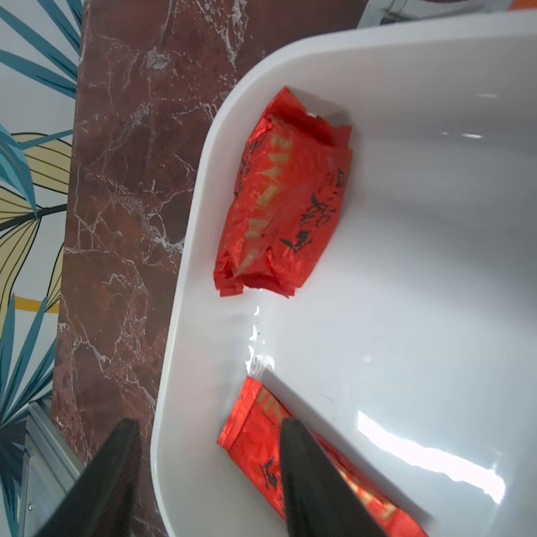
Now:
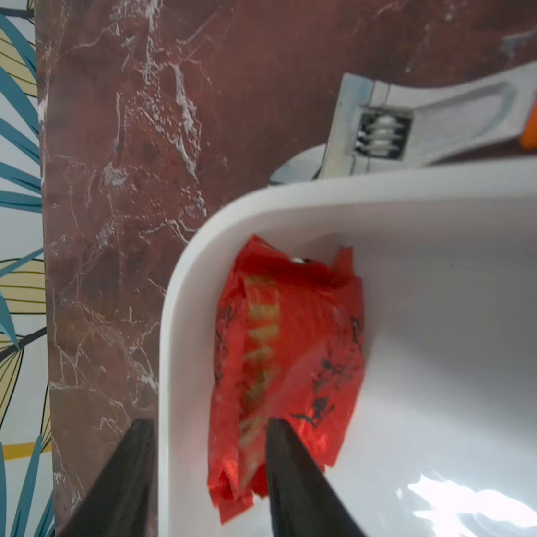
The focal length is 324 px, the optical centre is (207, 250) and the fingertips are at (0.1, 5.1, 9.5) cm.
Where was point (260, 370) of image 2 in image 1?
[271, 185]
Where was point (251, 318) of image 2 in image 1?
[272, 146]
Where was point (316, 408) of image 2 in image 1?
[299, 239]
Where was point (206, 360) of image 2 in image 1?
[229, 185]
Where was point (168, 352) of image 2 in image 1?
[205, 172]
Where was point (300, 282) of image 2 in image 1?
[310, 134]
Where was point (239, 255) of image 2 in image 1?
[270, 103]
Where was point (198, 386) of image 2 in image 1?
[219, 206]
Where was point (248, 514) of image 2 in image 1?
[239, 299]
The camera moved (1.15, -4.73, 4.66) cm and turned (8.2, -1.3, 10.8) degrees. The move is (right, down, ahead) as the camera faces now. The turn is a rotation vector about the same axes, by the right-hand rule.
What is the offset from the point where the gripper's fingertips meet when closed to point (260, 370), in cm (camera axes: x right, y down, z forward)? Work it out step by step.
Same point in image 1: (271, 185)
Lens distortion: small, but non-square pixels can throw off triangulation
Depth by eye ≈ 10.2 cm
Right of the camera ≈ 1.7 cm
Down from the camera ≈ 3.5 cm
Offset = (right, down, depth) - fingertips = (1.7, 3.5, 10.2) - (0.1, 5.1, 9.5) = (1.6, -1.6, 0.7) cm
Between the fingers? maybe
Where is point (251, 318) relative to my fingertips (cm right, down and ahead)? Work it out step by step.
Same point in image 1: (272, 146)
Lens distortion: small, but non-square pixels can throw off triangulation
Depth by eye ≈ 10.1 cm
Right of the camera = (x - centre x) * depth / focal length = (251 - 207) * 10.1 / 324 = 1.4 cm
Down from the camera = (y - centre y) * depth / focal length = (318 - 250) * 10.1 / 324 = 2.1 cm
Offset = (right, down, depth) - fingertips = (1.4, 2.1, 10.1) - (0.1, 5.1, 9.5) = (1.3, -3.0, 0.6) cm
Between the fingers? no
